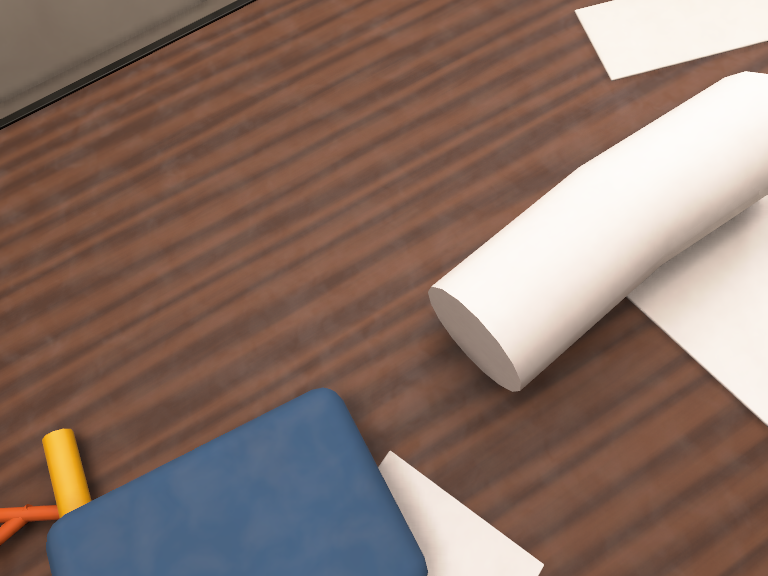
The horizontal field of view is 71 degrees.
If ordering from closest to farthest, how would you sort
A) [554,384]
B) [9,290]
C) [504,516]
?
[504,516] < [554,384] < [9,290]

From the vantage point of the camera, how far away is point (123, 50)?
2.03 meters

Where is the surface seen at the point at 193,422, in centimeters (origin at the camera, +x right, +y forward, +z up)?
(-25.2, 71.5, -17.8)

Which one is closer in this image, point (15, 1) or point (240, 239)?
point (240, 239)

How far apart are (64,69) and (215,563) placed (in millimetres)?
2075

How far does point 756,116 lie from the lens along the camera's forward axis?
636mm

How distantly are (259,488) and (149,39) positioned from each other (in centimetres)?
199.5

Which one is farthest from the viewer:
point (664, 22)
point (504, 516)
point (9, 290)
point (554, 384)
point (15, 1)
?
point (15, 1)

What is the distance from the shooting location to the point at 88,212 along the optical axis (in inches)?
33.34

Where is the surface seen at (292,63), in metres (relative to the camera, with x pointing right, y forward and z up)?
(-0.157, 0.929, 0.386)

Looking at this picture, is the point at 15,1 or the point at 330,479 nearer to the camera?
the point at 330,479

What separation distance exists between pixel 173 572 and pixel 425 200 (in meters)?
0.57

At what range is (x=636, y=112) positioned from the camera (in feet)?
2.77

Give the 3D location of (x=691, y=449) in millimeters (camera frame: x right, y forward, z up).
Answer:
(376, 661, -197)

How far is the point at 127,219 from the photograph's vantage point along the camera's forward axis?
0.84 metres

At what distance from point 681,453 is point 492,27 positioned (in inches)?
28.53

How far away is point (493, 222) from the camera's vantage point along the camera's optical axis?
792 millimetres

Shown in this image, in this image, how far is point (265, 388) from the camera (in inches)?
28.54

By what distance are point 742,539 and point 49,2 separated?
90.29 inches

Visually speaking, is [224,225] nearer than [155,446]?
No

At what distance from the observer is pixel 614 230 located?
1.967 feet

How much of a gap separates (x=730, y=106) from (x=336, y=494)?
2.126 feet

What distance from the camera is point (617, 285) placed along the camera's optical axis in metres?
0.61
